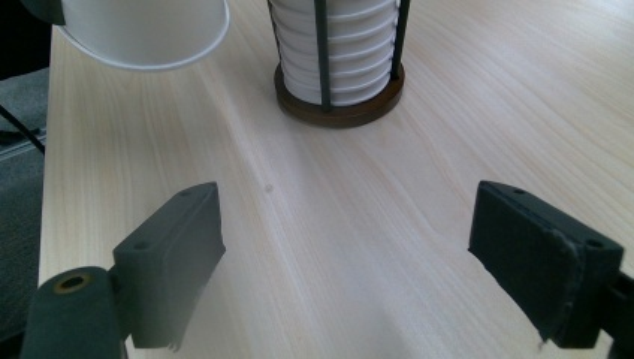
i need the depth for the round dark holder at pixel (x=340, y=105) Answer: 9.5 in.
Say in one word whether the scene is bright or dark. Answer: Bright
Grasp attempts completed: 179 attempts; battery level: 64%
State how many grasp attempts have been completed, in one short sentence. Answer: 179 grasp attempts have been completed.
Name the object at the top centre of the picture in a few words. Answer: stack of white cups in a holder
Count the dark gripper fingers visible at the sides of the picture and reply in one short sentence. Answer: There are two dark gripper fingers.
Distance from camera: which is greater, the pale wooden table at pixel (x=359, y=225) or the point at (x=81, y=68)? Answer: The point at (x=81, y=68), I'd say.
